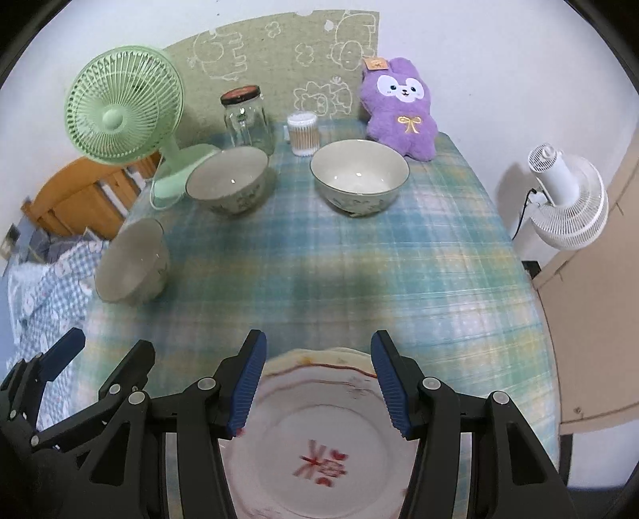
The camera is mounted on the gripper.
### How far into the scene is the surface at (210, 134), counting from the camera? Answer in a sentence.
The z-distance from the camera to the surface at (210, 134) is 0.488 metres.

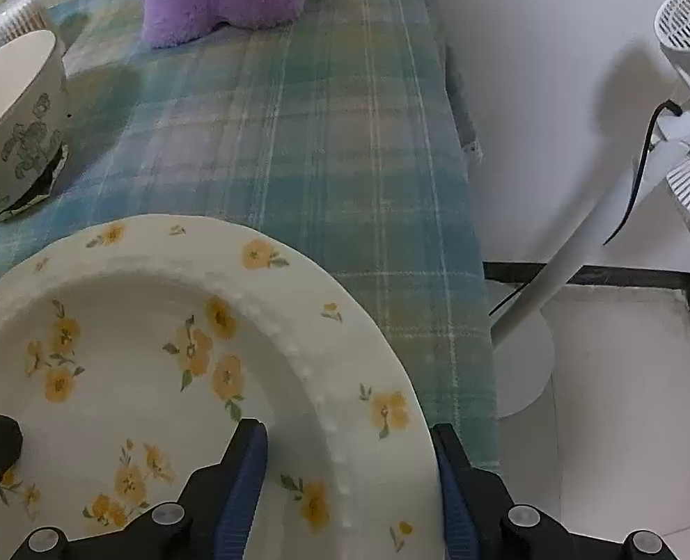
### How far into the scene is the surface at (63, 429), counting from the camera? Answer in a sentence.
The z-distance from the camera to the surface at (63, 429) is 0.128 metres.

